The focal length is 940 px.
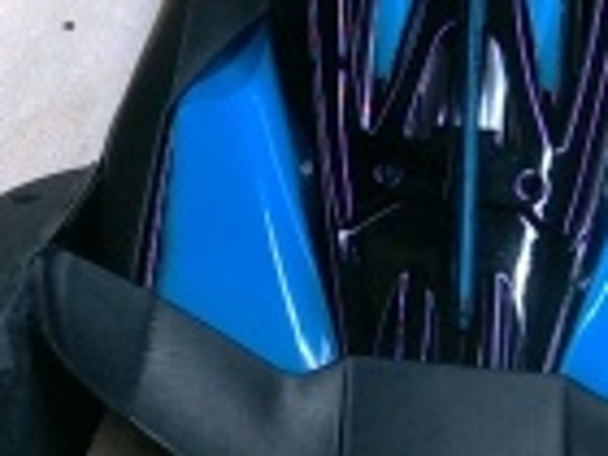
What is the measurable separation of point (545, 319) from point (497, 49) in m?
0.023

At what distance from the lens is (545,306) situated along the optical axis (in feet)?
0.239

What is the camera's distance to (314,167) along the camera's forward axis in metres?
0.079

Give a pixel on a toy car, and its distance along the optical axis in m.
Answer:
(471,80), 0.078 m

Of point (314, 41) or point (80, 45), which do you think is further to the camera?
point (80, 45)

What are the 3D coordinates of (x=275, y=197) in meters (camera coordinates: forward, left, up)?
(0.078, 0.002, 0.003)

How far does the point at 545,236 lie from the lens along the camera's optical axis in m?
0.074

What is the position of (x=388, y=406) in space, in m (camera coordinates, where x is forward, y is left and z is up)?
(0.066, -0.006, -0.012)

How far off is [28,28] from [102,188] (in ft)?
0.175

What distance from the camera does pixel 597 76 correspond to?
0.258 feet

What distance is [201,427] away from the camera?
0.067m

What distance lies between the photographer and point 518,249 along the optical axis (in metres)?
0.074

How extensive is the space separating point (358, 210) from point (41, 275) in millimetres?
26

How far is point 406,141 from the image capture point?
0.078 m

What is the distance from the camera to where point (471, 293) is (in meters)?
0.073

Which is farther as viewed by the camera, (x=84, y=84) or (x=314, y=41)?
(x=84, y=84)
